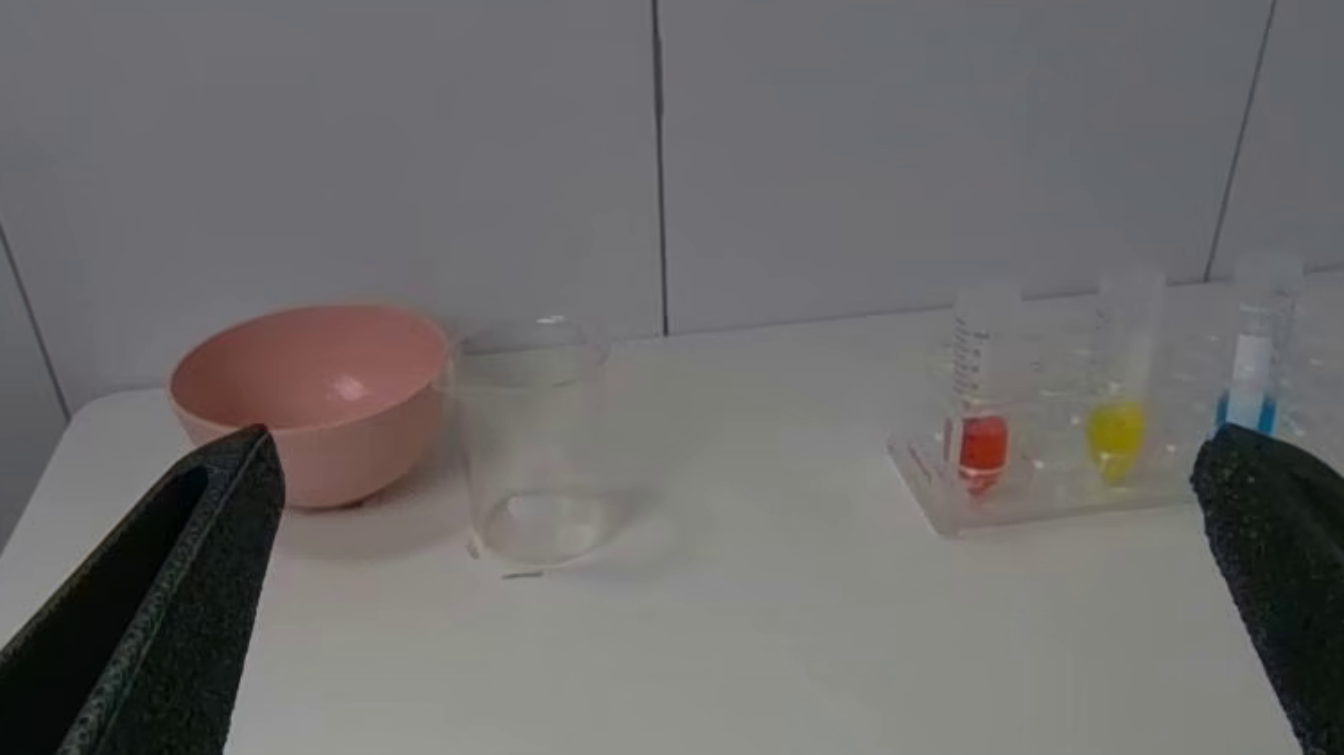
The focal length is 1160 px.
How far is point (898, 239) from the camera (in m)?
0.775
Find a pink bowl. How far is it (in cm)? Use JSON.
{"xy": [327, 370], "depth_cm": 67.5}
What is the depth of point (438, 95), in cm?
68.0
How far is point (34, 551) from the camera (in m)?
0.620
